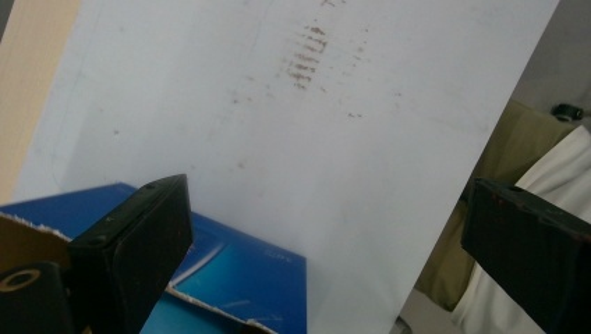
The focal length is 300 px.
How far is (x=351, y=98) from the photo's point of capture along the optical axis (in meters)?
0.36

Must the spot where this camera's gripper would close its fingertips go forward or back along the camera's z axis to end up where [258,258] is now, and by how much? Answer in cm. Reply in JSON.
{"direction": "forward", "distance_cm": 20.0}

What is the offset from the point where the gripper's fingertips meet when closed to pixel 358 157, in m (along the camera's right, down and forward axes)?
(0.067, -0.020, 0.254)

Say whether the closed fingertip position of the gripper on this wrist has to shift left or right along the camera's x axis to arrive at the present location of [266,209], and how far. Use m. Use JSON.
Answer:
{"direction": "left", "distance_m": 0.045}

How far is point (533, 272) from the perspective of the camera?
0.230ft

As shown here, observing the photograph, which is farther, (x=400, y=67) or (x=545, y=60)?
(x=545, y=60)

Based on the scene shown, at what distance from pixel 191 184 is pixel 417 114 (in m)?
0.29

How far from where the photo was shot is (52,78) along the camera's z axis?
1.201 ft

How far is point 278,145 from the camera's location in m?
0.36

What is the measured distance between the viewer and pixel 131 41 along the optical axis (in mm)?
355

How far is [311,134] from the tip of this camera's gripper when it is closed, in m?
0.25

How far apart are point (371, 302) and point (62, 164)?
0.42 meters

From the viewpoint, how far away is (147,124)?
36.3 cm

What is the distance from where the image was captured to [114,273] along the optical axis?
0.198 ft

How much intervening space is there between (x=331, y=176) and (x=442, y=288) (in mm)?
278

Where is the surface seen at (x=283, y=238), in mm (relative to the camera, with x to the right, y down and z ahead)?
(-15, 88, 374)

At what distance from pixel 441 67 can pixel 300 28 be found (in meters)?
0.18

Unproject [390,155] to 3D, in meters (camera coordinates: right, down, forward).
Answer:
(0.116, -0.016, 0.368)

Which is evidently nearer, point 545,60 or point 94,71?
point 94,71

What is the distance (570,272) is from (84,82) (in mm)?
446

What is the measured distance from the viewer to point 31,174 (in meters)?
0.37

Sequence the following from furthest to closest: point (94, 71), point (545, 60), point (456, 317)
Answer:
point (545, 60)
point (456, 317)
point (94, 71)

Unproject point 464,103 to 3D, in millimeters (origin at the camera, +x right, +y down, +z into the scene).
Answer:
(208, -79, 371)

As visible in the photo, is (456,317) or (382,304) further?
(456,317)

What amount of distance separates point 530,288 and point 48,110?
468 mm

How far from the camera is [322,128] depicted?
362 millimetres

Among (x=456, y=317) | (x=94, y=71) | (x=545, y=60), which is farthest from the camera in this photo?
(x=545, y=60)
